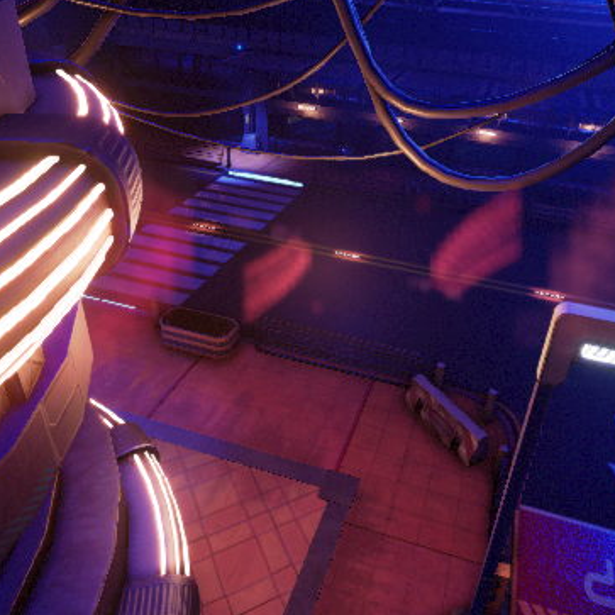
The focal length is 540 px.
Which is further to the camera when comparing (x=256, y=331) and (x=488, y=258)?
(x=488, y=258)

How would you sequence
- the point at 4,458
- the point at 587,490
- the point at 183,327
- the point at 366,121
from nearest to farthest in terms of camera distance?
the point at 4,458 → the point at 587,490 → the point at 183,327 → the point at 366,121

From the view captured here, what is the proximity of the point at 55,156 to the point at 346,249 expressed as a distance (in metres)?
19.7

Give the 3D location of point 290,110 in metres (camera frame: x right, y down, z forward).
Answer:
(-0.86, -11.29, 30.31)

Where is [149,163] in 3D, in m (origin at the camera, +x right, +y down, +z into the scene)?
(-8.49, -8.03, 30.24)

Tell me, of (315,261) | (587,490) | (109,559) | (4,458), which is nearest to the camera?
(4,458)

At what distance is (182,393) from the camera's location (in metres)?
15.1

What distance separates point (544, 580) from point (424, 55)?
23.7m

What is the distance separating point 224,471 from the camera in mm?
13011

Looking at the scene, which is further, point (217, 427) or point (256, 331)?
point (256, 331)

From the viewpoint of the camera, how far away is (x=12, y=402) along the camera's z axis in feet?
12.7

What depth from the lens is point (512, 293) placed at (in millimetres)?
19708

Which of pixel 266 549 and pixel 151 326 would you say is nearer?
pixel 266 549

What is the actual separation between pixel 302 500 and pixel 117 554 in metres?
7.10

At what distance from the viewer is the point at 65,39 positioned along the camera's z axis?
98.8 ft

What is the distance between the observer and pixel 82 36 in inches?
1224

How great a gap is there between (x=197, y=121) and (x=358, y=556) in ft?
94.4

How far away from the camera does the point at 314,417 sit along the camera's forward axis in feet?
47.1

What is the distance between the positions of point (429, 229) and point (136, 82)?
20.6 meters

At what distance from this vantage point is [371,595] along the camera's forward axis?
1064cm

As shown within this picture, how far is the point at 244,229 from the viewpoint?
935 inches

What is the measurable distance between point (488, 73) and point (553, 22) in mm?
3588

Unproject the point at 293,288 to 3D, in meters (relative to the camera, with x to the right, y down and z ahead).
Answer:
(-0.40, -0.75, 19.83)
